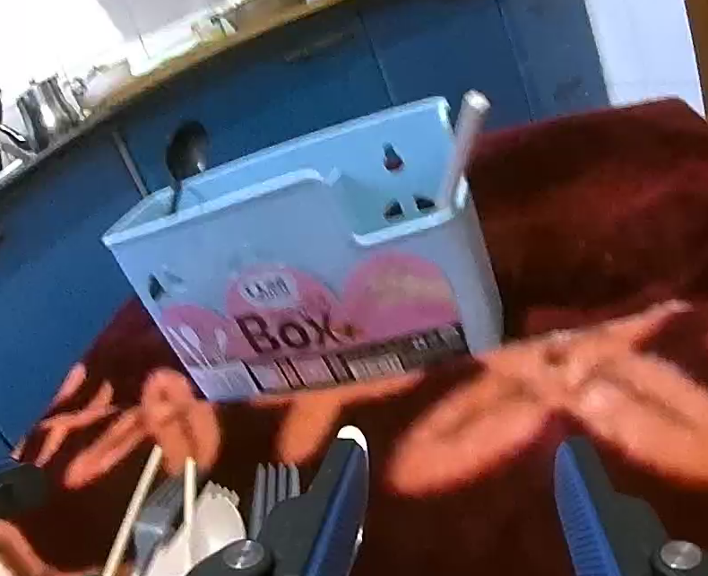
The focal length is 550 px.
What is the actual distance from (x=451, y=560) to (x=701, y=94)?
1473mm

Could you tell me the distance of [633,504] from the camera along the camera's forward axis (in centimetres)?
8.2

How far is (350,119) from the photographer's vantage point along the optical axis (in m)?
0.925

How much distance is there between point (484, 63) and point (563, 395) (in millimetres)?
1045

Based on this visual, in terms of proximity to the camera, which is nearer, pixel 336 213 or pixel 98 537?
pixel 336 213

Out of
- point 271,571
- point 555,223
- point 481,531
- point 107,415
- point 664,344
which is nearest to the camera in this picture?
point 271,571

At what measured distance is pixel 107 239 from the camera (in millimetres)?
282

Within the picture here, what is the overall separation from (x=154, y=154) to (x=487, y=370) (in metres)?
0.656

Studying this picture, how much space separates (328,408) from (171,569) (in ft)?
0.356

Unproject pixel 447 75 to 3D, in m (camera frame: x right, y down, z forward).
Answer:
(0.175, -0.426, 1.036)

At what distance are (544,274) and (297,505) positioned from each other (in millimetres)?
236

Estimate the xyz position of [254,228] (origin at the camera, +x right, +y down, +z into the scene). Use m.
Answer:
(-0.045, -0.026, 0.241)

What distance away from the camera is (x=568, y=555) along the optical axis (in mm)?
146

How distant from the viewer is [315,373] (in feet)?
0.934

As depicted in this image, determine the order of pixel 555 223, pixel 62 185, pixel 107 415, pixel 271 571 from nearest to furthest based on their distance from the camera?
pixel 271 571 → pixel 555 223 → pixel 107 415 → pixel 62 185

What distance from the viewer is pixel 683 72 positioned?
3.886 feet

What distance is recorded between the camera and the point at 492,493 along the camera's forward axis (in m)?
0.181

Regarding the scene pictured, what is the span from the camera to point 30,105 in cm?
94.5

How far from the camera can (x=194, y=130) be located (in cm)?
32.4

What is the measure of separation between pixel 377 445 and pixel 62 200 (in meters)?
0.637

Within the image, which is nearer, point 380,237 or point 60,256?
point 380,237

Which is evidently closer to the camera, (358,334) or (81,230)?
(358,334)

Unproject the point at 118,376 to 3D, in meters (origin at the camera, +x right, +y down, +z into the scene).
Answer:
(-0.198, 0.070, 0.425)
